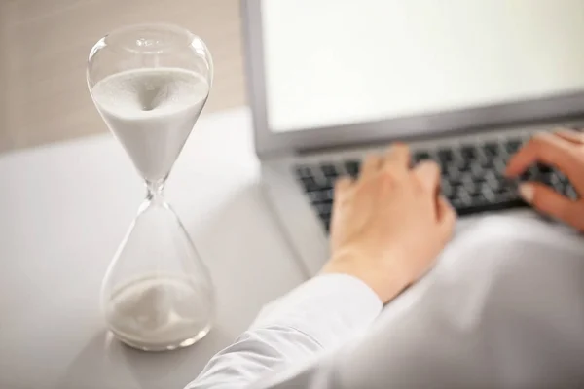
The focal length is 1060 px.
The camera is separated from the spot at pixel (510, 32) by 757 mm.
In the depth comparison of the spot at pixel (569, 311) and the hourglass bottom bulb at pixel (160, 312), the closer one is the spot at pixel (569, 311).
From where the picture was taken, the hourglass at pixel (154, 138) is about 542 mm away.
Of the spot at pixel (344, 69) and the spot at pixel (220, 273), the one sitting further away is the spot at pixel (344, 69).
